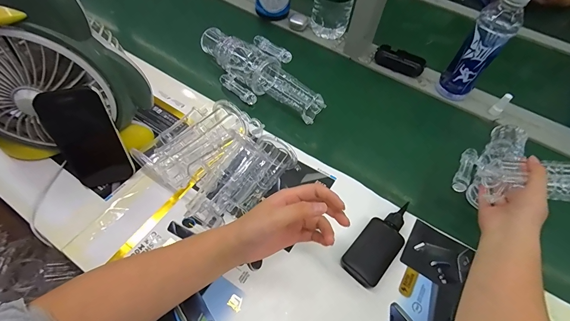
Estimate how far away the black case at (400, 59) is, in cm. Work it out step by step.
Edges: (375, 51), (423, 70)
Actual span: about 11.8 cm
Span in the image = sqrt((423 - 375)^2 + (70 - 51)^2) = 52 px
Focal length: about 300 px
Depth = focal length * actual span / span in the image = 300 * 11.8 / 52 = 68.1 cm
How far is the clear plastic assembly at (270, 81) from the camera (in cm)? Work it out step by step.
Edges: (205, 29), (316, 115)
Actual span: about 28.1 cm
Span in the image = sqrt((316 - 205)^2 + (115 - 29)^2) = 140 px
Depth = focal length * actual span / span in the image = 300 * 28.1 / 140 = 60.2 cm
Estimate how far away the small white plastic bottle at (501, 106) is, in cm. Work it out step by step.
Edges: (490, 115), (511, 94)
Actual span: about 6.0 cm
Span in the image = sqrt((511 - 490)^2 + (115 - 94)^2) = 30 px
Depth = focal length * actual span / span in the image = 300 * 6.0 / 30 = 60.0 cm
